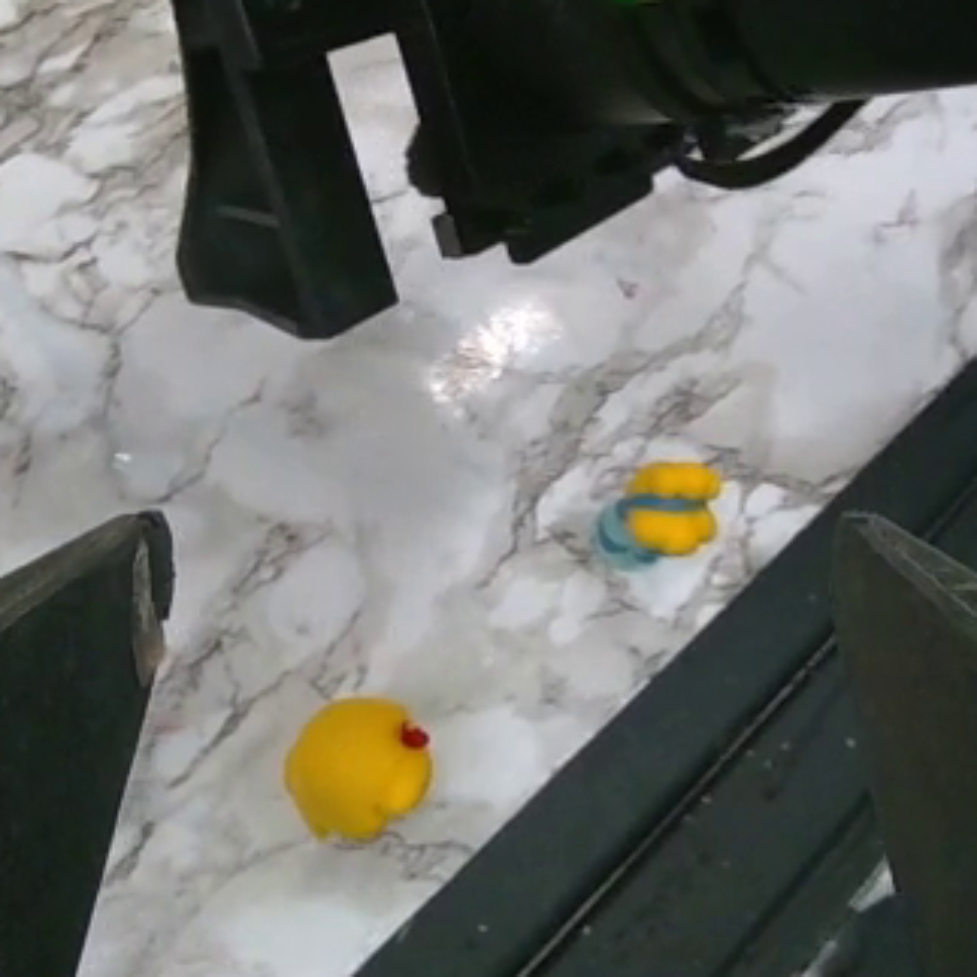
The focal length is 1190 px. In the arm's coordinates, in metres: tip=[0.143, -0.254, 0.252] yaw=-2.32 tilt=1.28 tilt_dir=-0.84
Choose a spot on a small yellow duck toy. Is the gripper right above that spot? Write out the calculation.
Small yellow duck toy: pixel (361, 760)
Where the gripper would land: (334, 733)
Gap right in the picture ≈ 0.007 m
Gap up in the picture ≈ -0.007 m
Picture right, in the arm's axes = (cos(yaw), sin(yaw)) = (cos(-2.32), sin(-2.32)) = (-0.681, -0.732)
Picture up, in the arm's axes = (-sin(yaw), cos(yaw)) = (0.732, -0.681)
Move = gap right * picture right + gap up * picture up = 0.007 * (-0.681, -0.732) + (-0.007) * (0.732, -0.681) = (-0.010, 0.000) m
Target = tip + move = (0.143, -0.254) + (-0.010, 0.000) = (0.133, -0.254) m
Length of the move = sqrt((-0.010)^2 + 0.000^2) = 0.010 m
Lined up (within 0.02 m)? 0.010 < 0.02, so yes
